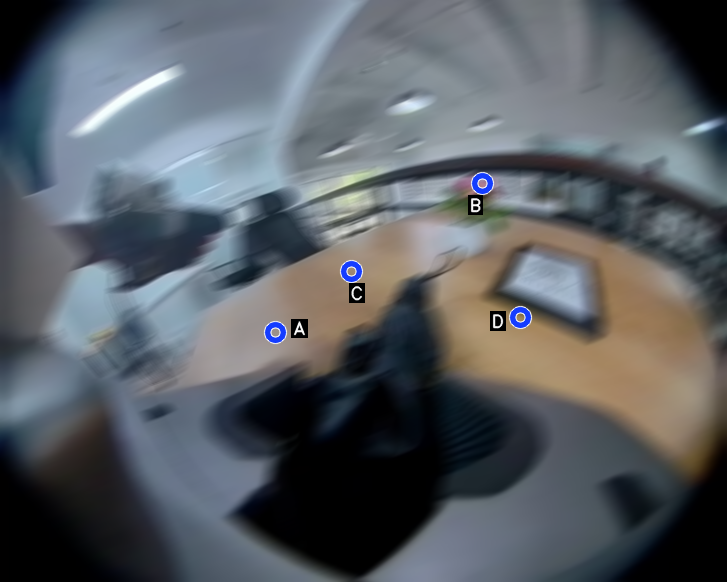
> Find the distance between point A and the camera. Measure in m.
0.246m.
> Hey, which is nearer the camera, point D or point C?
Point D.
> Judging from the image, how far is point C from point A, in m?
0.193m.
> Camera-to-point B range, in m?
0.217m.
